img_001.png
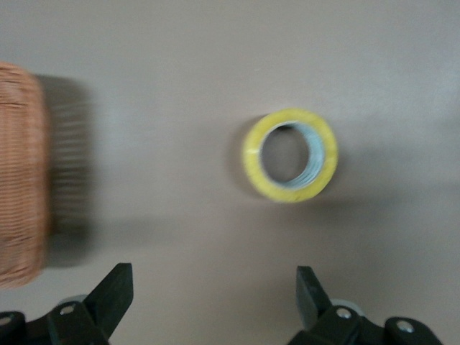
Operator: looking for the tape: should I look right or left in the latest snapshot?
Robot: right
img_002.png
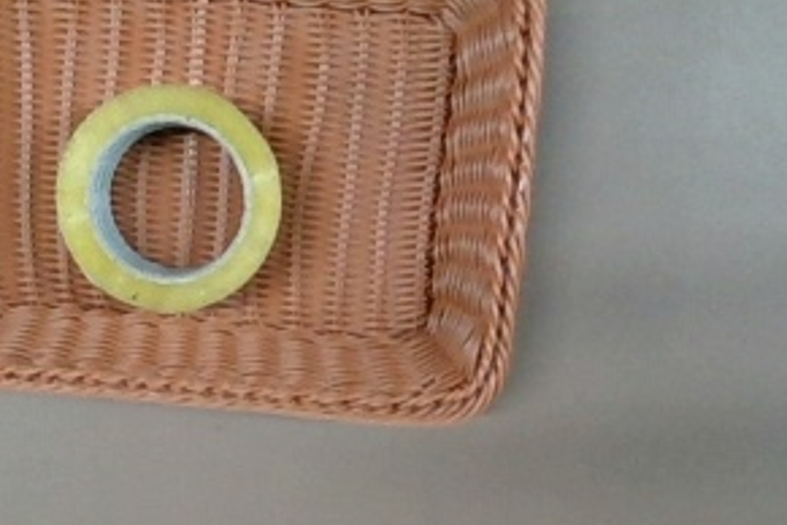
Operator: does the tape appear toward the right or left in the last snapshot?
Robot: left
